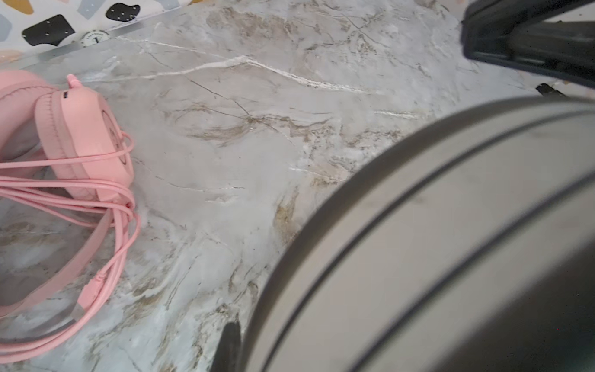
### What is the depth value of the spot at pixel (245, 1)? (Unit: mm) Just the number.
455

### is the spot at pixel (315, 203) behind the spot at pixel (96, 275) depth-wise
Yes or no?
yes

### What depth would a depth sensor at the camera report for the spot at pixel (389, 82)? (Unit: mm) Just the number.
468

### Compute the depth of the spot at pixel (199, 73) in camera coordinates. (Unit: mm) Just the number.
378

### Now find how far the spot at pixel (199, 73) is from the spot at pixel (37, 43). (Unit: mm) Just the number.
216

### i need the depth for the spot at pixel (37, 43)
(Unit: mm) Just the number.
334

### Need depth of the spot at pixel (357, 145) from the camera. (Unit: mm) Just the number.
404

